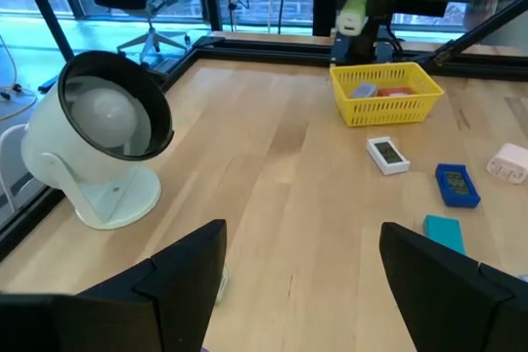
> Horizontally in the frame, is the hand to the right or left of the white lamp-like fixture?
right
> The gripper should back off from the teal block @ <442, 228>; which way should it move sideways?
left
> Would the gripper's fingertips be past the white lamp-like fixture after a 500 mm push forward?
yes
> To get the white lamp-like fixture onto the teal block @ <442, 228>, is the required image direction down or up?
down
